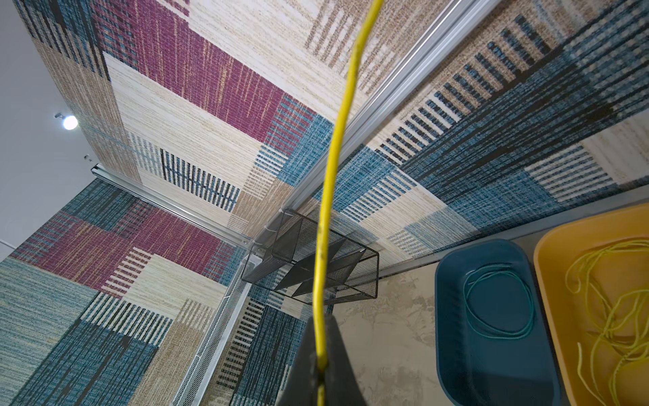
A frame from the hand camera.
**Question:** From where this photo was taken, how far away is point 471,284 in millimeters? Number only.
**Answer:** 468

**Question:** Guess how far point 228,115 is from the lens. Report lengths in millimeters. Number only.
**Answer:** 447

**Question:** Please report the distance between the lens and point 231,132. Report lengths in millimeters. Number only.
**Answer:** 480

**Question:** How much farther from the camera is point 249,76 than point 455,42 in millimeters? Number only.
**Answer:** 141

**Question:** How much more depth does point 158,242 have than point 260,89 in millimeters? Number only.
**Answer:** 378

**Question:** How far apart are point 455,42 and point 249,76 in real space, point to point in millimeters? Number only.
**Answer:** 295

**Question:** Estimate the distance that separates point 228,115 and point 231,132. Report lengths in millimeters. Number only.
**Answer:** 40

